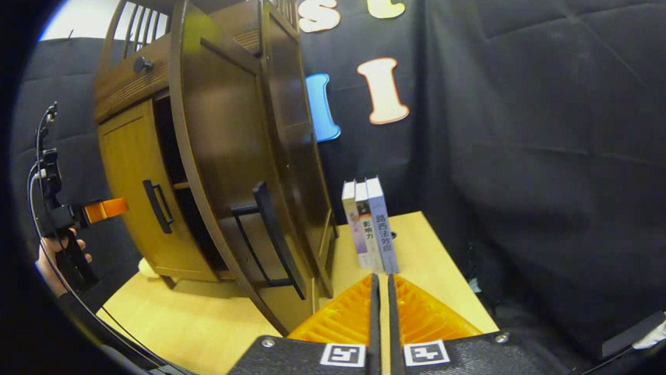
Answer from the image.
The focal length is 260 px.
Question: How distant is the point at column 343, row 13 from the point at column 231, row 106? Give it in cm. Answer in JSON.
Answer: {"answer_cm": 101.1}

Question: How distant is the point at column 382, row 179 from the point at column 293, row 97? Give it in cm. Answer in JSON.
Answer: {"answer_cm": 62.4}

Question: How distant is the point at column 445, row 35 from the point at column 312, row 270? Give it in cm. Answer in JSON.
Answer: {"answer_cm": 102.1}

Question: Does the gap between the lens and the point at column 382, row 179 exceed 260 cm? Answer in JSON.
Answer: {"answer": false}

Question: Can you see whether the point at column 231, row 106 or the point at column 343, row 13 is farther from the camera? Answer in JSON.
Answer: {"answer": "point at column 343, row 13"}

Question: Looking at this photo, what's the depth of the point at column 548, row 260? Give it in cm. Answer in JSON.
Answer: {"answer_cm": 48.0}

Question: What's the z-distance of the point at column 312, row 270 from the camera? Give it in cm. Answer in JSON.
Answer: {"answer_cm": 48.4}

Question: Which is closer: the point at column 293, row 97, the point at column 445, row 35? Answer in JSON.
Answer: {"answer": "point at column 293, row 97"}

